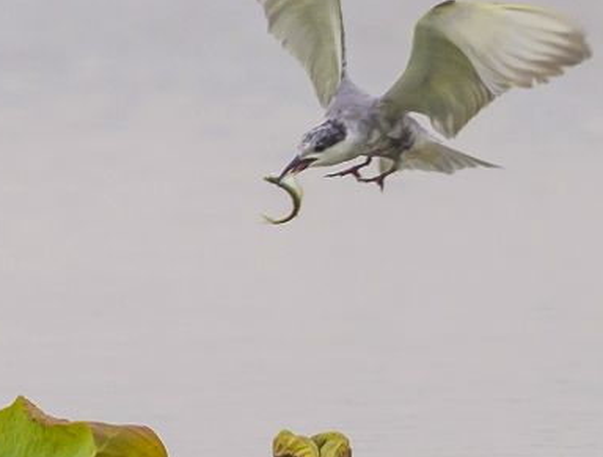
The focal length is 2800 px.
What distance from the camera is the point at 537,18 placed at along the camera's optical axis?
13717 millimetres

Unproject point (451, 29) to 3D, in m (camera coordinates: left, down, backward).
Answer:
(-0.75, -1.00, -14.04)

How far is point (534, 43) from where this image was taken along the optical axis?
14.0 metres

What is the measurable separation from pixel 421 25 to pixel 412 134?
0.91 m

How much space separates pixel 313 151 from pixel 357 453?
10.1ft

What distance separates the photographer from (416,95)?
48.4 feet

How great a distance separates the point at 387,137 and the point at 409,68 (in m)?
0.49

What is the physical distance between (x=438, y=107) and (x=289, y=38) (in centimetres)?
95

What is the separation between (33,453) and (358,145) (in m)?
2.31

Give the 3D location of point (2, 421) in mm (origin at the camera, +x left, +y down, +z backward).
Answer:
(1549, 1001, -14466)

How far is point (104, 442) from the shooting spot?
14.8 metres

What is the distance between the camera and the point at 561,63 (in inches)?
544

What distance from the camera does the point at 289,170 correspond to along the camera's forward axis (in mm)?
13708

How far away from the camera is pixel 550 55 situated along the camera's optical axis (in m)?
13.9

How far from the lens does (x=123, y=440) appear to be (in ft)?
48.8

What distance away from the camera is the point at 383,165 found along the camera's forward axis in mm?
15211

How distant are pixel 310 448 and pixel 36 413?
1.94m

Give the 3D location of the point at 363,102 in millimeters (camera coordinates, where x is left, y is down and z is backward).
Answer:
(-325, -659, -14713)
